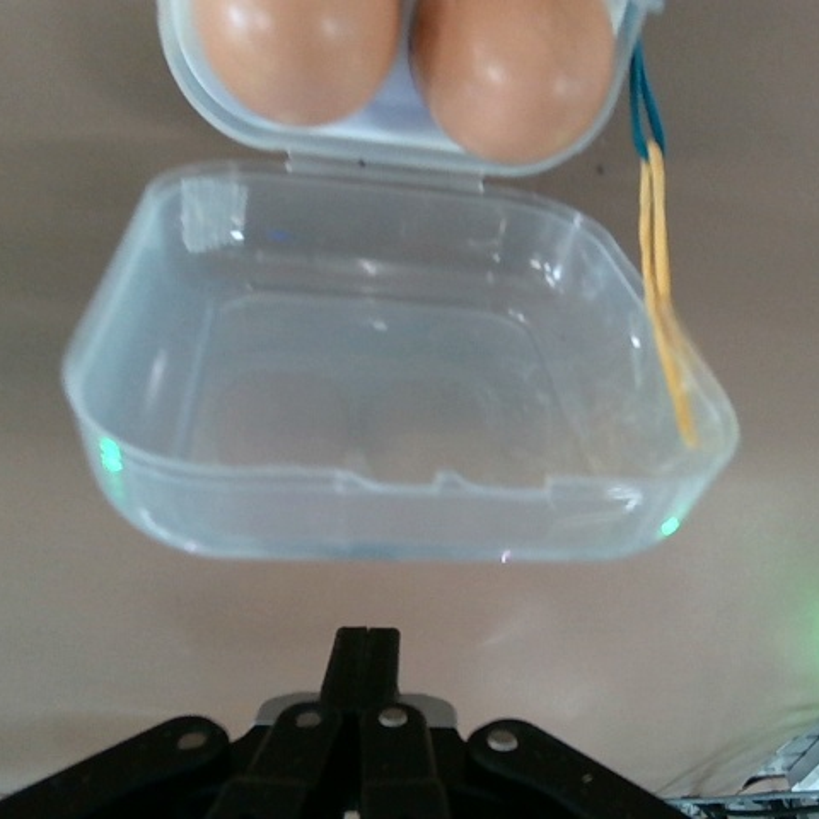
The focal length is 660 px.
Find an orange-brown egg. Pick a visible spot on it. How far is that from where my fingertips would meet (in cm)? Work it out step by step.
Where the fingertips would meet: at (366, 666), depth ≈ 16.4 cm
Orange-brown egg: at (511, 72), depth ≈ 13.5 cm
Forward = object depth − fingertip depth = 13.5 − 16.4 = -2.9 cm
Right of the fingertips ≈ 3.1 cm
Down from the fingertips ≈ -13.3 cm
Distance = √(forward² + right² + down²) = √((-2.9)² + 3.1² + (-13.3)²) = 14.0 cm
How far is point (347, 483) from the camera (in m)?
0.09
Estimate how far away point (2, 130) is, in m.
0.18
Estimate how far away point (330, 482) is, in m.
0.09
